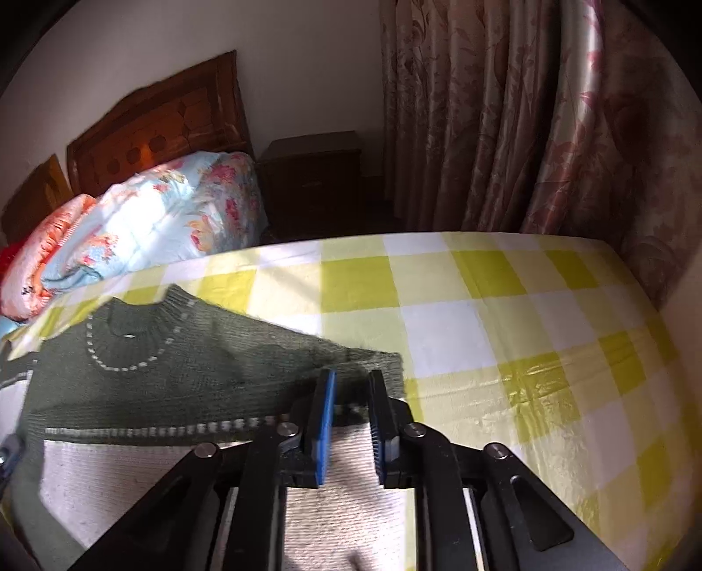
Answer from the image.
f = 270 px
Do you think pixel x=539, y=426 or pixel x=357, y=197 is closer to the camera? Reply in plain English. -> From the camera's viewpoint, the closer of pixel x=539, y=426 and pixel x=357, y=197 is pixel x=539, y=426.
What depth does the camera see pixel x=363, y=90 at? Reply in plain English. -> Seen from the camera, pixel x=363, y=90 lies at a depth of 106.5 centimeters.
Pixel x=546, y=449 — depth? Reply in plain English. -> From the lens, pixel x=546, y=449 is about 11.2 centimeters away.
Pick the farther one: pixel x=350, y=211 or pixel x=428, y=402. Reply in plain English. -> Seen from the camera, of pixel x=350, y=211 and pixel x=428, y=402 the further one is pixel x=350, y=211.
